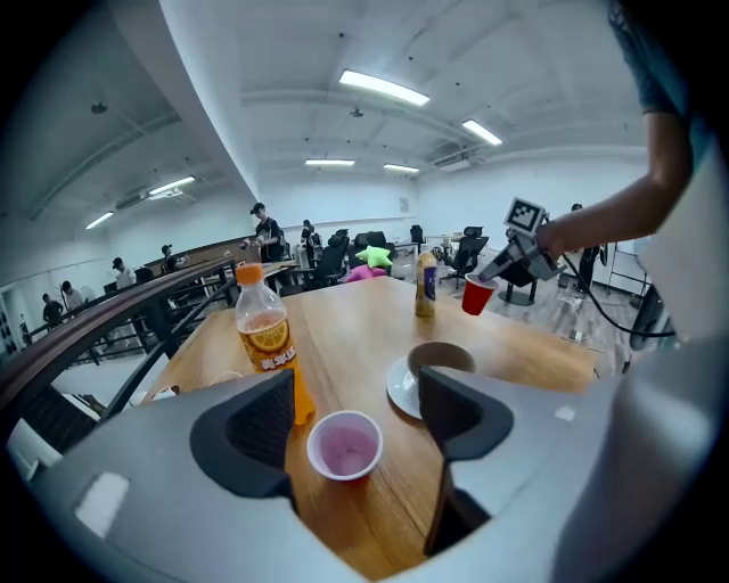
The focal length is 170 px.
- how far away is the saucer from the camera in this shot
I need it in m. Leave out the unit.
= 0.28
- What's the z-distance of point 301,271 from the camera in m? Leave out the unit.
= 1.73
